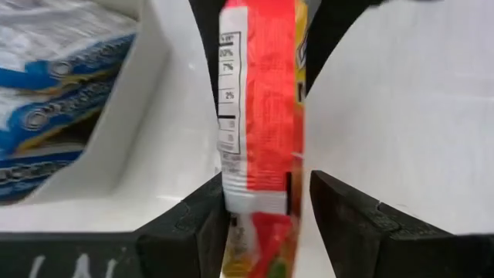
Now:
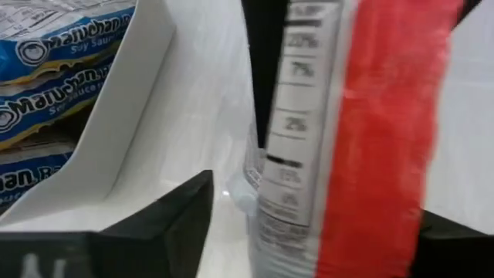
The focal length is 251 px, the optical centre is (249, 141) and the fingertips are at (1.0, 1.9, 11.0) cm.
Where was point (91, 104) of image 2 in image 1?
[99, 111]
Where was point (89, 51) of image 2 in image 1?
[101, 68]
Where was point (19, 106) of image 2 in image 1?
[48, 111]
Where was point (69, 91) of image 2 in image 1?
[85, 100]
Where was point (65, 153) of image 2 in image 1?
[77, 151]
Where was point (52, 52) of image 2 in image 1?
[75, 68]
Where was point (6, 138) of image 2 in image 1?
[36, 136]
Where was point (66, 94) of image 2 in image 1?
[82, 102]
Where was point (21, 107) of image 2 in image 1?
[50, 111]
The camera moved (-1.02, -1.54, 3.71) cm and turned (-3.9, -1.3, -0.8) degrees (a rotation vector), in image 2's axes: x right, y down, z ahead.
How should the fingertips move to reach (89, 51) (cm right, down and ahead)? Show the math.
In image 1: (101, 68)
Lens distortion: small
With the camera's turn undone = (101, 68) rotated by (3.9, 1.3, 0.8) degrees = (106, 48)
Disparity in x = 106 - 89 = 17 px
Pixels from centre = 106 - 249 = -143 px
Depth = (focal length × move right - pixels from centre × move ahead) / disparity = (251 × (-1.02) - (-143) × 3.71) / 17 = (-256.02 - (-530.53)) / 17 = 274.51 / 17 = 16.1 cm
Right of the camera = (x - centre x) × depth / focal length = (89 - 249) × 16.1 / 251 = -10.3 cm
Down from the camera = (y - centre y) × depth / focal length = (51 - 141) × 16.1 / 251 = -5.8 cm
Offset = (right, down, depth) - fingertips = (-10.3, -5.8, 16.1) - (1.0, 1.9, 11.0) = (-11.3, -7.7, 5.1) cm
Would closing now pinch that exact spot? no
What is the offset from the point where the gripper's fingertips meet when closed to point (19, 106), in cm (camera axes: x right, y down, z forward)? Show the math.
In image 1: (48, 111)
Lens distortion: small
With the camera's turn undone = (48, 111) rotated by (3.9, 1.3, 0.8) degrees = (56, 91)
Disparity in x = 56 - 19 = 37 px
Pixels from centre = 56 - 249 = -193 px
Depth = (focal length × move right - pixels from centre × move ahead) / disparity = (251 × (-1.02) - (-193) × 3.71) / 37 = (-256.02 - (-716.03)) / 37 = 460.01 / 37 = 12.4 cm
Right of the camera = (x - centre x) × depth / focal length = (19 - 249) × 12.4 / 251 = -11.4 cm
Down from the camera = (y - centre y) × depth / focal length = (106 - 141) × 12.4 / 251 = -1.7 cm
Offset = (right, down, depth) - fingertips = (-11.4, -1.7, 12.4) - (1.0, 1.9, 11.0) = (-12.4, -3.6, 1.4) cm
Would closing now pinch that exact spot? no
